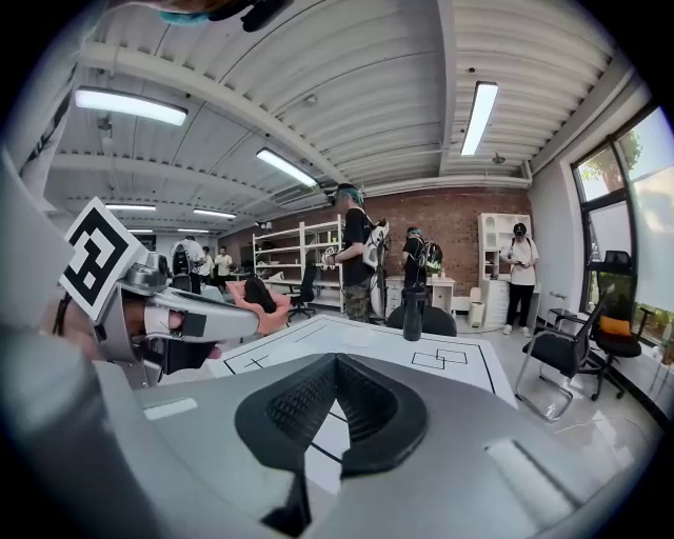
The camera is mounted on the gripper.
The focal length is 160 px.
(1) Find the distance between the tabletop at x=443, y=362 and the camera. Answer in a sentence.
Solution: The tabletop at x=443, y=362 sits 1.3 feet from the camera.
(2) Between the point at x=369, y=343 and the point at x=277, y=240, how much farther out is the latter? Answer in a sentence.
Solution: The range offset of the point at x=277, y=240 beyond the point at x=369, y=343 is 13.2 feet.
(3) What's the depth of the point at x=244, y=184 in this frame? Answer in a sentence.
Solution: Relative to the camera, the point at x=244, y=184 sits at a depth of 9.9 feet.
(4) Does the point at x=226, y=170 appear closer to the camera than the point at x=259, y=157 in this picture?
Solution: no
